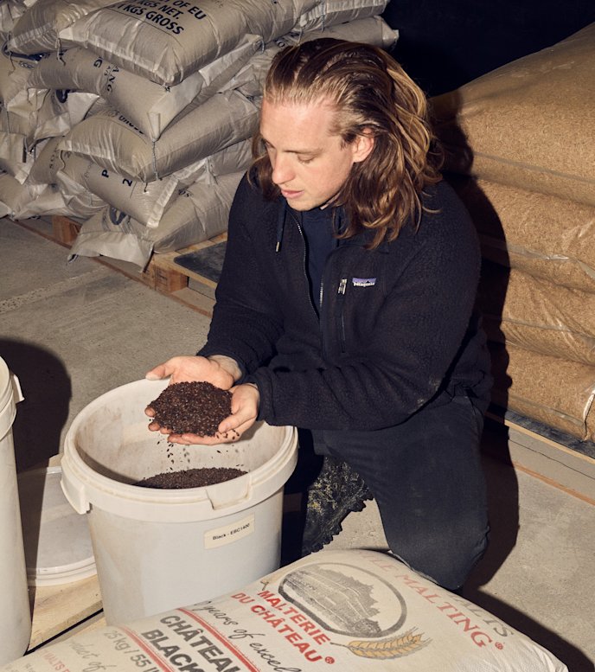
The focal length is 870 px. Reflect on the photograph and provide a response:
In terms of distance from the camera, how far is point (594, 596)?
1.99 metres

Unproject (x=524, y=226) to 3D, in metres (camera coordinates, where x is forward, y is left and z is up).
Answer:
(2.20, -0.57, 0.28)

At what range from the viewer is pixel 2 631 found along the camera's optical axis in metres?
1.56

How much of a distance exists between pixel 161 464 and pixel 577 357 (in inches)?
43.3

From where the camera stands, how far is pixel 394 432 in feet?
5.90

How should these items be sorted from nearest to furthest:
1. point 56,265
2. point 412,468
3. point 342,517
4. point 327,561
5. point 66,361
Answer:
1. point 327,561
2. point 412,468
3. point 342,517
4. point 66,361
5. point 56,265

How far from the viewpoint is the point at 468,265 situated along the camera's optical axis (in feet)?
5.44

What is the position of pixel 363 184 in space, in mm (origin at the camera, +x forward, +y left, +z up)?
(1645, -124, 285)

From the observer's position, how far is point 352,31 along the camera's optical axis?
342 centimetres

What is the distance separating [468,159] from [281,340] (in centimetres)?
73

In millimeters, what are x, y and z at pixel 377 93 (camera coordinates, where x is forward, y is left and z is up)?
(1555, -142, 430)

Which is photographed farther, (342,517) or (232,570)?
(342,517)

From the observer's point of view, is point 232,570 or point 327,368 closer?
point 232,570

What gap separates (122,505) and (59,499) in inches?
24.2

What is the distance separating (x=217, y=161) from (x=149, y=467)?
1.73 metres

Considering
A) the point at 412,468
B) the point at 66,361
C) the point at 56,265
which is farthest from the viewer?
the point at 56,265

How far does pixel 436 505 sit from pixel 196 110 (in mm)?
1972

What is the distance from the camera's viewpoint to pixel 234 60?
10.3 ft

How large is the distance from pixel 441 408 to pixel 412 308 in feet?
0.90

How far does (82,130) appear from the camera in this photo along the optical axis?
3273mm

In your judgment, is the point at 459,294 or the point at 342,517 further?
the point at 342,517

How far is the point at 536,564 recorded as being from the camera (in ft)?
6.83

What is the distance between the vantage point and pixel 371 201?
5.40 ft
